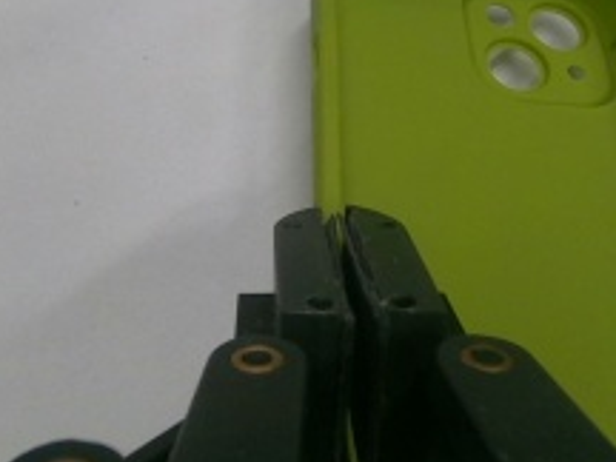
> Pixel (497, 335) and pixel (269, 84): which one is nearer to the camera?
pixel (497, 335)
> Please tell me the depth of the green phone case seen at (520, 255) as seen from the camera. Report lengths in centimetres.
11.6 cm
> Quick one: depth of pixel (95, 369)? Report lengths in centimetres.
11.1 cm
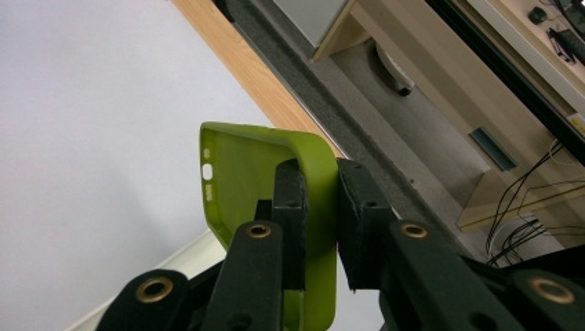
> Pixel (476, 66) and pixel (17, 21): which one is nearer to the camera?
pixel (17, 21)
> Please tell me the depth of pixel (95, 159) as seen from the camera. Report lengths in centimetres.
34.2 cm
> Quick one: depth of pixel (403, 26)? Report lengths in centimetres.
128.4 cm
